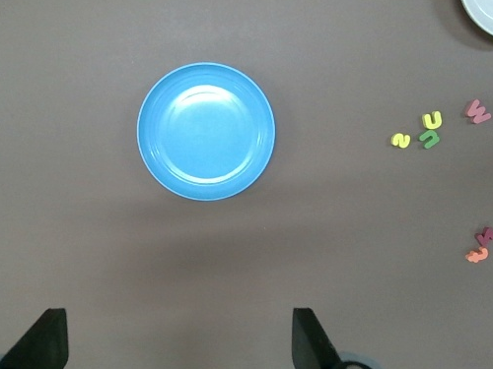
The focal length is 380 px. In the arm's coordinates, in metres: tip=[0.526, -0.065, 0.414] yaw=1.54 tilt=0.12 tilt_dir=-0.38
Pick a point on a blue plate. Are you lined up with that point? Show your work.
Blue plate: pixel (205, 129)
Spot straight below the gripper: (209, 159)
Offset right in the image ≈ -0.005 m
Offset up in the image ≈ 0.046 m
Image right, in the arm's axes = (cos(yaw), sin(yaw)) = (cos(1.54), sin(1.54)) = (0.031, 1.000)
Image up, in the arm's axes = (-sin(yaw), cos(yaw)) = (-1.000, 0.031)
Move = offset right × image right + offset up × image up = -0.005 × (0.031, 1.000) + 0.046 × (-1.000, 0.031) = (-0.046, -0.004) m
New position = tip + move = (0.526, -0.065) + (-0.046, -0.004) = (0.480, -0.069) m
Length of the move = √((-0.046)² + (-0.004)²) = 0.046 m
Lined up (within 0.02 m)? 0.046 ≥ 0.02, so no
